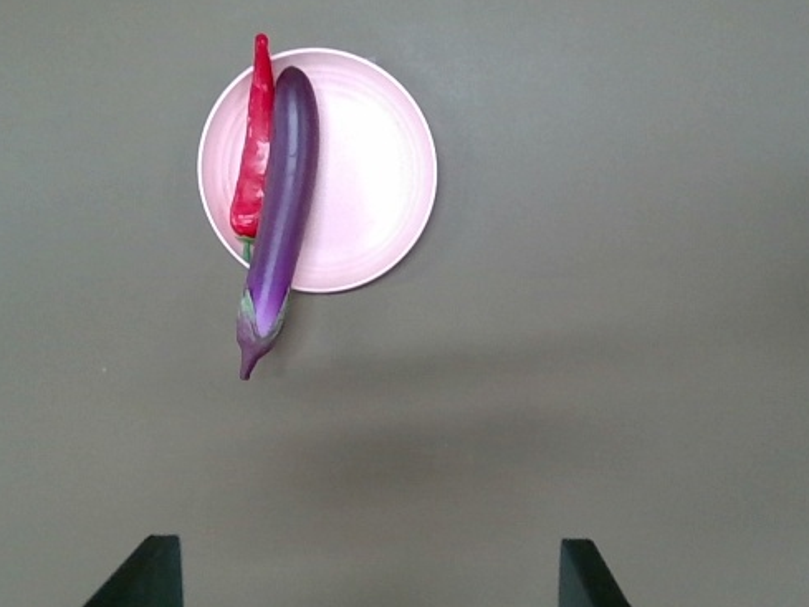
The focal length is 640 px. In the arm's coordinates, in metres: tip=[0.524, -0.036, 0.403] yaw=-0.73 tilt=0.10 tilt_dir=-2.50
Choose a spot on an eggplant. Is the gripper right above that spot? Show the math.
Eggplant: pixel (296, 121)
Spot straight below the gripper: (410, 297)
Gap right in the image ≈ -0.084 m
Gap up in the image ≈ 0.148 m
Image right, in the arm's axes = (cos(yaw), sin(yaw)) = (cos(-0.73), sin(-0.73)) = (0.745, -0.667)
Image up, in the arm's axes = (-sin(yaw), cos(yaw)) = (0.667, 0.745)
Move = gap right × image right + gap up × image up = -0.084 × (0.745, -0.667) + 0.148 × (0.667, 0.745) = (0.036, 0.166) m
Target = tip + move = (0.524, -0.036) + (0.036, 0.166) = (0.560, 0.130) m
Distance to move = √(0.036² + 0.166²) = 0.170 m
Lined up (within 0.02 m)? 0.170 ≥ 0.02, so no
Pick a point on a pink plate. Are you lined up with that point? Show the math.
Pink plate: pixel (378, 171)
Spot straight below the gripper: (410, 297)
Gap right in the image ≈ -0.025 m
Gap up in the image ≈ 0.109 m
Image right, in the arm's axes = (cos(yaw), sin(yaw)) = (cos(-0.73), sin(-0.73)) = (0.745, -0.667)
Image up, in the arm's axes = (-sin(yaw), cos(yaw)) = (0.667, 0.745)
Move = gap right × image right + gap up × image up = -0.025 × (0.745, -0.667) + 0.109 × (0.667, 0.745) = (0.054, 0.098) m
Target = tip + move = (0.524, -0.036) + (0.054, 0.098) = (0.578, 0.062) m
Distance to move = √(0.054² + 0.098²) = 0.112 m
Lined up (within 0.02 m)? 0.112 ≥ 0.02, so no
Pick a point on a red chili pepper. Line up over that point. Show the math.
Red chili pepper: pixel (245, 212)
Spot straight below the gripper: (410, 297)
Gap right in the image ≈ -0.133 m
Gap up in the image ≈ 0.078 m
Image right, in the arm's axes = (cos(yaw), sin(yaw)) = (cos(-0.73), sin(-0.73)) = (0.745, -0.667)
Image up, in the arm's axes = (-sin(yaw), cos(yaw)) = (0.667, 0.745)
Move = gap right × image right + gap up × image up = -0.133 × (0.745, -0.667) + 0.078 × (0.667, 0.745) = (-0.047, 0.147) m
Target = tip + move = (0.524, -0.036) + (-0.047, 0.147) = (0.477, 0.111) m
Distance to move = √((-0.047)² + 0.147²) = 0.154 m
Lined up before the move (within 0.02 m)? 0.154 ≥ 0.02, so no
